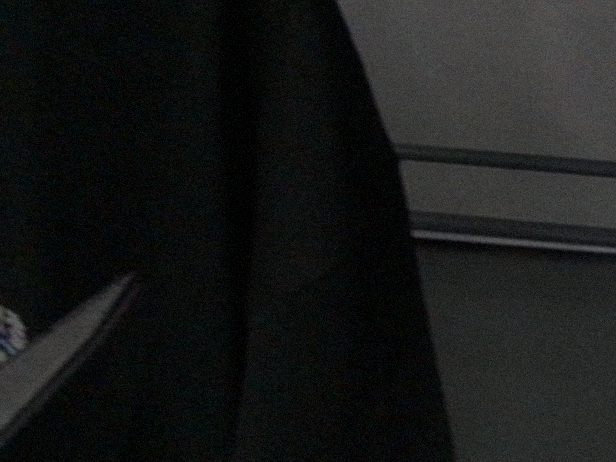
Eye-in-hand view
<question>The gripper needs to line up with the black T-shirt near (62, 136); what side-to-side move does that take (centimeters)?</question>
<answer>10.1 centimeters left</answer>
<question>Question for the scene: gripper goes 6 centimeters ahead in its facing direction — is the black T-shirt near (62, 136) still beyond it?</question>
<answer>yes</answer>
